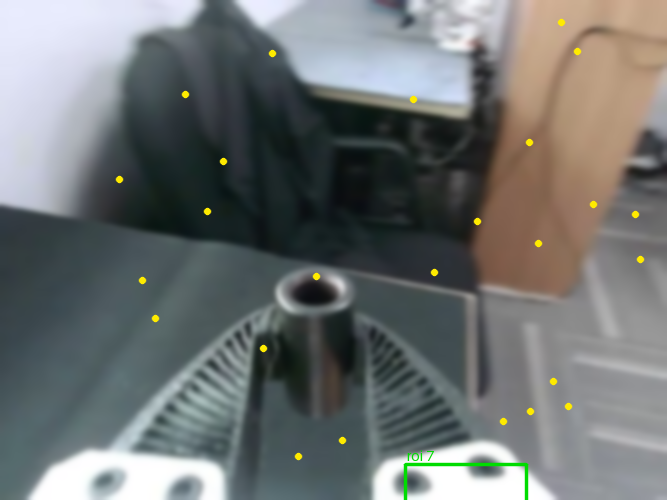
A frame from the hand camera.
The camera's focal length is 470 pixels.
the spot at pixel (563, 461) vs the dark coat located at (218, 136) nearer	The dark coat located at (218, 136)
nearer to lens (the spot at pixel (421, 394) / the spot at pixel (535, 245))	The spot at pixel (421, 394)
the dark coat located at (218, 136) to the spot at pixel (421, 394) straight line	74.7 cm
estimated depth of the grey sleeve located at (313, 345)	11.6 cm
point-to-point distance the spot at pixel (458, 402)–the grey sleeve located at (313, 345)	3.8 cm
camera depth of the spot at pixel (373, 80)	108.4 cm
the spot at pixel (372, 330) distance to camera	12.3 cm
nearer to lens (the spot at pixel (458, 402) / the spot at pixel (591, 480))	The spot at pixel (458, 402)
